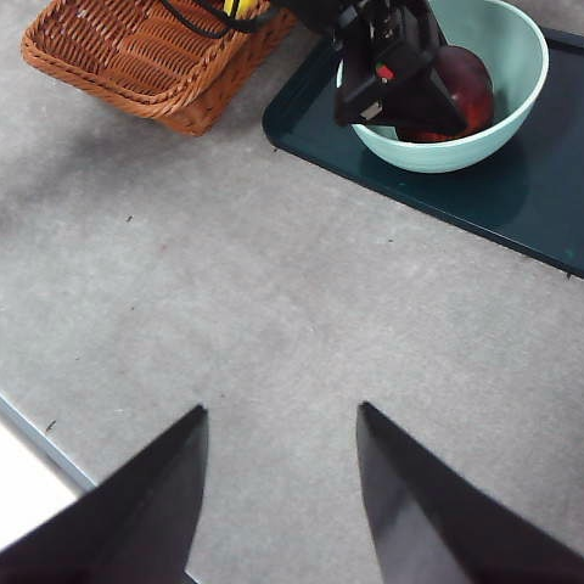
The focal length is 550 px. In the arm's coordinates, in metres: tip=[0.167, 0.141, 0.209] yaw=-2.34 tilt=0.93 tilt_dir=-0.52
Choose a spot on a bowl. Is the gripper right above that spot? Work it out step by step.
Bowl: pixel (506, 123)
Spot straight below the gripper: (392, 525)
Offset right in the picture ≈ 0.087 m
Offset up in the picture ≈ 0.190 m
Picture right, in the arm's axes = (cos(yaw), sin(yaw)) = (cos(-2.34), sin(-2.34)) = (-0.696, -0.718)
Picture up, in the arm's axes = (-sin(yaw), cos(yaw)) = (0.718, -0.696)
Move = offset right * picture right + offset up * picture up = 0.087 * (-0.696, -0.718) + 0.190 * (0.718, -0.696) = (0.076, -0.195) m
Target = tip + move = (0.167, 0.141) + (0.076, -0.195) = (0.243, -0.054) m
Distance to move = sqrt(0.076^2 + (-0.195)^2) = 0.209 m
Lined up (within 0.02 m)? 0.209 >= 0.02, so no
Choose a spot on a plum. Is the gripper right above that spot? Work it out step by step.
Plum: pixel (469, 80)
Spot straight below the gripper: (392, 525)
Offset right in the picture ≈ 0.073 m
Offset up in the picture ≈ 0.225 m
Picture right, in the arm's axes = (cos(yaw), sin(yaw)) = (cos(-2.34), sin(-2.34)) = (-0.696, -0.718)
Picture up, in the arm's axes = (-sin(yaw), cos(yaw)) = (0.718, -0.696)
Move = offset right * picture right + offset up * picture up = 0.073 * (-0.696, -0.718) + 0.225 * (0.718, -0.696) = (0.111, -0.209) m
Target = tip + move = (0.167, 0.141) + (0.111, -0.209) = (0.278, -0.068) m
Distance to move = sqrt(0.111^2 + (-0.209)^2) = 0.237 m
Lined up (within 0.02 m)? 0.237 >= 0.02, so no
